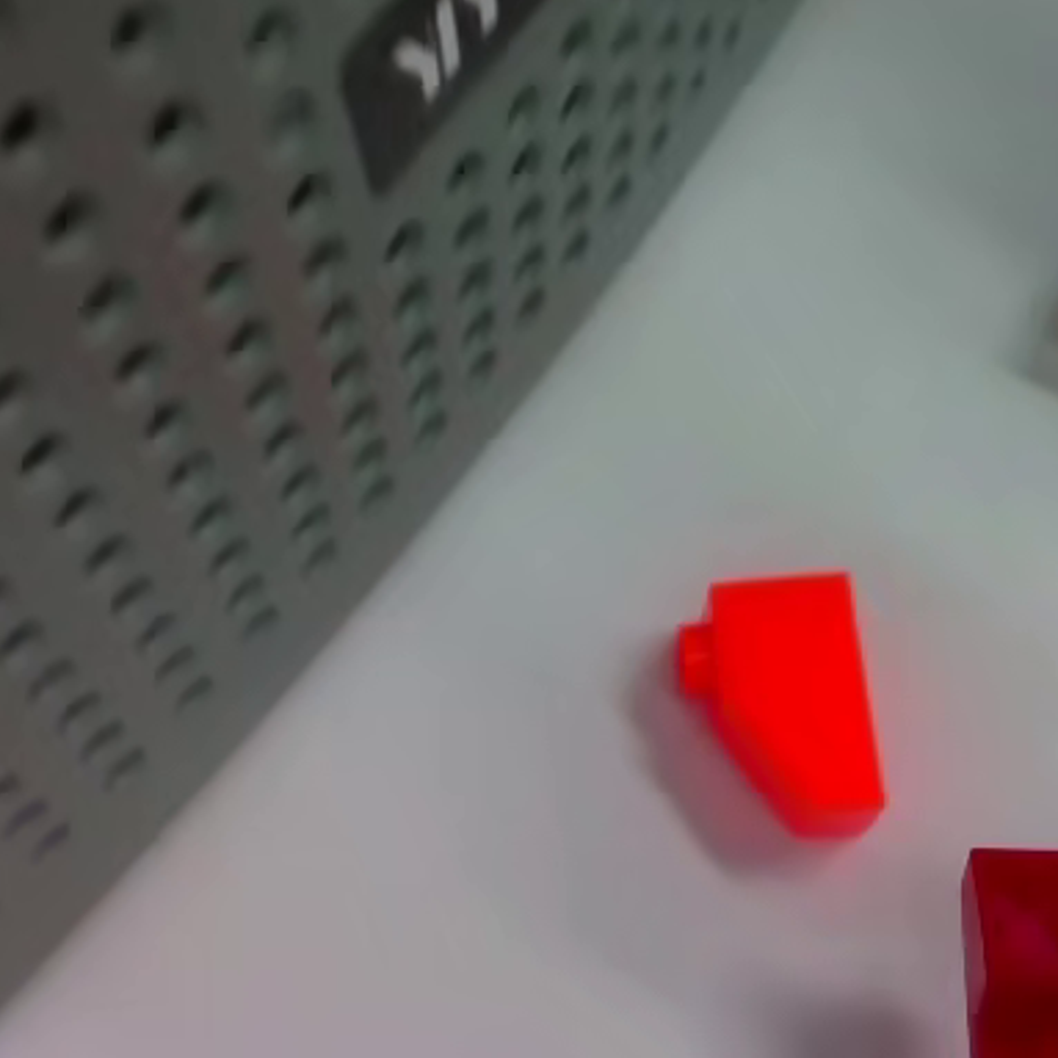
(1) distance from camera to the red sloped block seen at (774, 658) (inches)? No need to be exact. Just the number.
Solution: 9
